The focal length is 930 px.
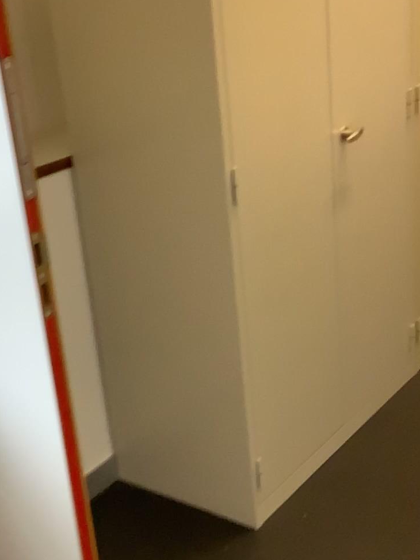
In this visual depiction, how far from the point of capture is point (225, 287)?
2.26m

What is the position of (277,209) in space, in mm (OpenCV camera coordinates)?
(170, -178, 2348)

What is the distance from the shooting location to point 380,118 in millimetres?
2792

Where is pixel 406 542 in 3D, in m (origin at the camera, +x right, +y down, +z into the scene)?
(0.50, 0.67, 2.40)

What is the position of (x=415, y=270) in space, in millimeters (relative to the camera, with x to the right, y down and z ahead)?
(700, -34, 3184)

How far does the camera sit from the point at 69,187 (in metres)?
2.44

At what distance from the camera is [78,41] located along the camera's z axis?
224 centimetres

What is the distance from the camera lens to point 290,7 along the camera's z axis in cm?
226

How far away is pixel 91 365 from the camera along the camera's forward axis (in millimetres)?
2599

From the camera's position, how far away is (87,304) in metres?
2.53

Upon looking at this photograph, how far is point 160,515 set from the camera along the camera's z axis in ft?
8.51

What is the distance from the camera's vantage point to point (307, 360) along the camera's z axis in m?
2.61

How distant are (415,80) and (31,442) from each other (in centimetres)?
187
